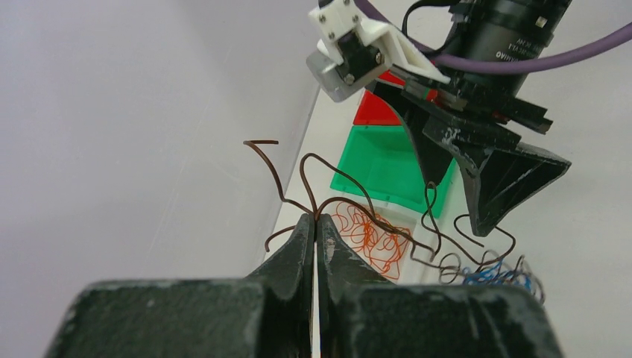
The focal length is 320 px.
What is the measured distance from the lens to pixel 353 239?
0.565 metres

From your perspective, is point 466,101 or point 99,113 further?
point 99,113

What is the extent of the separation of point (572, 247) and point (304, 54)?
2.271ft

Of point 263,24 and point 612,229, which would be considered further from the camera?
point 263,24

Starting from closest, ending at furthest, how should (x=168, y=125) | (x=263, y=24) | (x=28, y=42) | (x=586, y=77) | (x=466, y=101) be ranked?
(x=466, y=101) → (x=586, y=77) → (x=28, y=42) → (x=168, y=125) → (x=263, y=24)

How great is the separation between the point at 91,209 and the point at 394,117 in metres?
0.555

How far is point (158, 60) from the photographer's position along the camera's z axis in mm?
592

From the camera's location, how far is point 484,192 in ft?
0.709

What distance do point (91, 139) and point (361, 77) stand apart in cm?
53.4

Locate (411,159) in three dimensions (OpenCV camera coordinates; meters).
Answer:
(0.156, -0.036, 0.555)

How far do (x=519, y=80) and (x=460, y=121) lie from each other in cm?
5.3

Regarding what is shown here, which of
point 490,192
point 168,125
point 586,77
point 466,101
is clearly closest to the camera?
point 466,101

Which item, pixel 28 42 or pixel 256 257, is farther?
pixel 256 257

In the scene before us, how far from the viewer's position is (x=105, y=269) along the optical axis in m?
0.547

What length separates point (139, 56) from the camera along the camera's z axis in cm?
57.0

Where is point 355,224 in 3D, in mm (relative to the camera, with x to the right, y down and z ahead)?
(60, 77, 567)

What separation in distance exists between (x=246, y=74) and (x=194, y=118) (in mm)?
161

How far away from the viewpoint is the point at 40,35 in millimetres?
481

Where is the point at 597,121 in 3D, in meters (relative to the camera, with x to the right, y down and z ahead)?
(0.337, -0.072, 0.389)

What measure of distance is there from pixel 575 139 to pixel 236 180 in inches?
23.36

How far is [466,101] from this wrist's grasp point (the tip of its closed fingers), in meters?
0.106

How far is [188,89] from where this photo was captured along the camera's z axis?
63.0 centimetres

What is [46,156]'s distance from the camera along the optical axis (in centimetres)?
49.0

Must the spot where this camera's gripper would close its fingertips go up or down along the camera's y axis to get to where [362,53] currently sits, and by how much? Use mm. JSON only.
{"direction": "up", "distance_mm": 85}

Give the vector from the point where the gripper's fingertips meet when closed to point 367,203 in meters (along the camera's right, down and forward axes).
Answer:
(0.073, 0.018, 0.340)

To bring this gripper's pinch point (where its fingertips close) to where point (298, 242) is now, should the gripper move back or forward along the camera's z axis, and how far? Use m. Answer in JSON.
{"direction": "back", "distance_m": 0.044}

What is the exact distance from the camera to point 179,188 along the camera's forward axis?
0.627m
